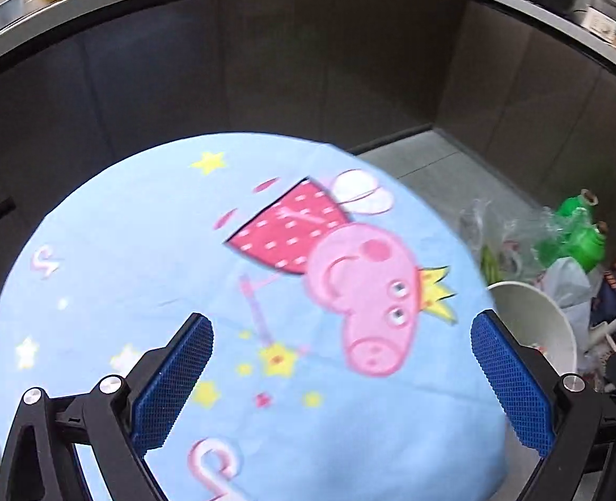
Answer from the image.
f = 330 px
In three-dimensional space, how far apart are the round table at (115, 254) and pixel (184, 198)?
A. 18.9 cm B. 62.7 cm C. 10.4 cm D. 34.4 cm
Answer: C
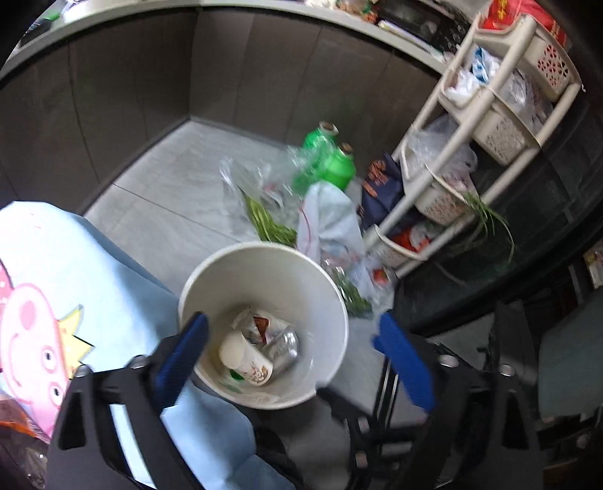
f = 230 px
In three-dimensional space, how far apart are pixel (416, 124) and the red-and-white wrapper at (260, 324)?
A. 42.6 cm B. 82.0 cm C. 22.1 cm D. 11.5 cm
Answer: B
